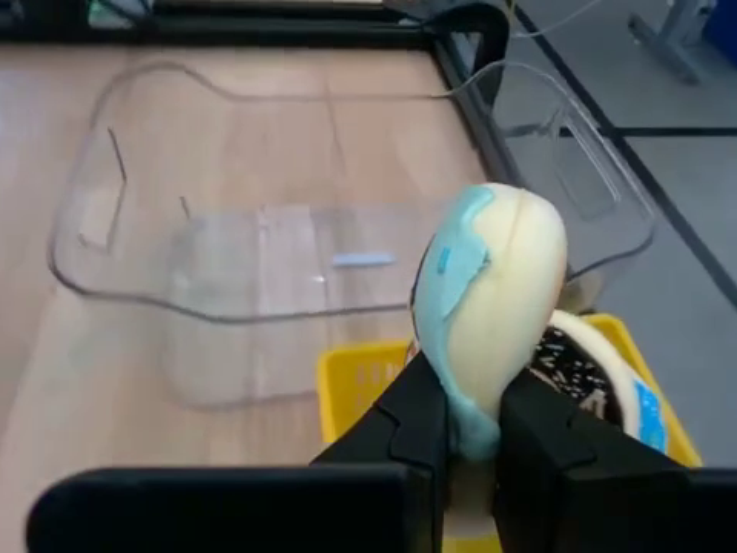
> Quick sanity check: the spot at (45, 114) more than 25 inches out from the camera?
Nope
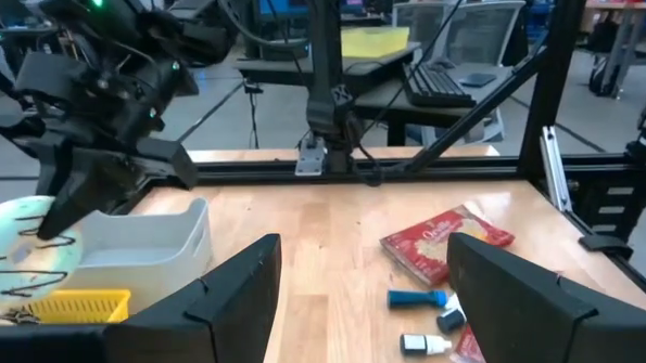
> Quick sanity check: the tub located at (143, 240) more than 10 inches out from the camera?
Yep
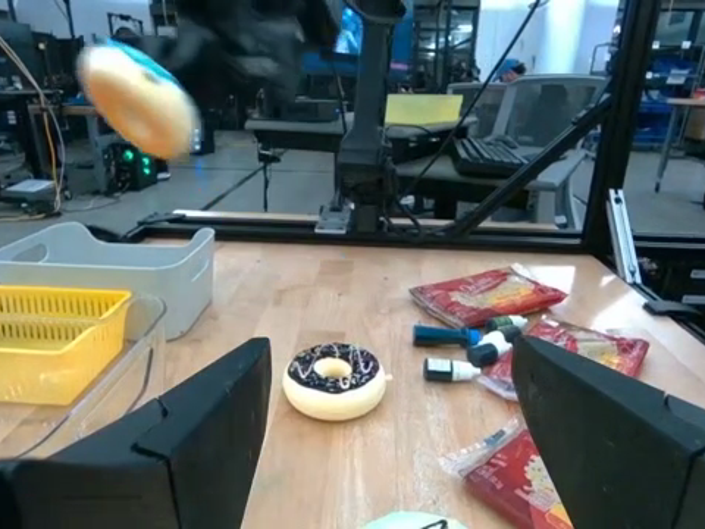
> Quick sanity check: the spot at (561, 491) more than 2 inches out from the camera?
Yep
